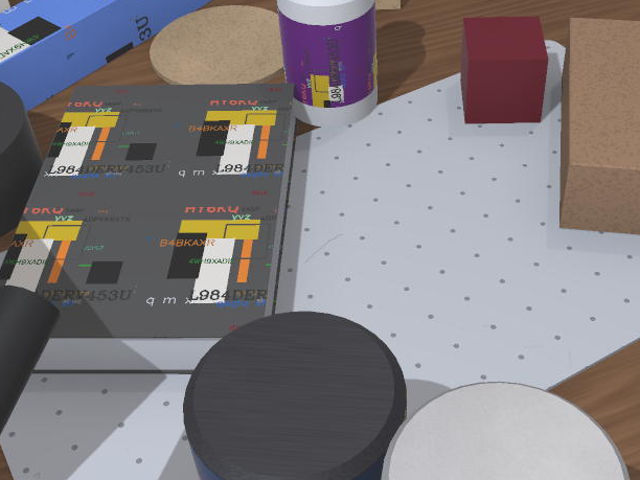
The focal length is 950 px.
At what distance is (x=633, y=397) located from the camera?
43.3cm

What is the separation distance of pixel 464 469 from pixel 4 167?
354mm

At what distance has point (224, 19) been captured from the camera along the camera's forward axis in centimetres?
68.1

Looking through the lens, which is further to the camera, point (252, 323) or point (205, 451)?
point (252, 323)

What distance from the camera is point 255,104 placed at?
562mm

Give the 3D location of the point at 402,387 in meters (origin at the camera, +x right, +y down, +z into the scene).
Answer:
(0.027, 0.049, 0.312)

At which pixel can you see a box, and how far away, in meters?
[637, 130], 0.494 meters

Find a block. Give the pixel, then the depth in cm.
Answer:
[503,69], 55.2 cm

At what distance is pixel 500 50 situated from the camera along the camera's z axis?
554mm

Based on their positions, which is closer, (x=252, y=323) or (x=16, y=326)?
(x=16, y=326)

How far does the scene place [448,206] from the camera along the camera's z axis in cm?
52.9

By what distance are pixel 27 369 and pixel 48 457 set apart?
0.144 meters

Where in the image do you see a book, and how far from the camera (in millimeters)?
[156,223], 493 millimeters

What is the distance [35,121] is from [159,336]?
0.780 ft

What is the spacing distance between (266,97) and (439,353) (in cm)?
19.9

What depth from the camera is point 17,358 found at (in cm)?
29.7

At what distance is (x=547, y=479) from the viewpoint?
0.250 metres

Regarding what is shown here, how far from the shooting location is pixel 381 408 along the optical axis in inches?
11.96

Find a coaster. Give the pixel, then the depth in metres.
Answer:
(220, 47), 0.655 metres

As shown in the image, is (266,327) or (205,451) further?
(266,327)

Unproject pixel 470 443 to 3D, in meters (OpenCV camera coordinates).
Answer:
(0.041, 0.056, 0.259)
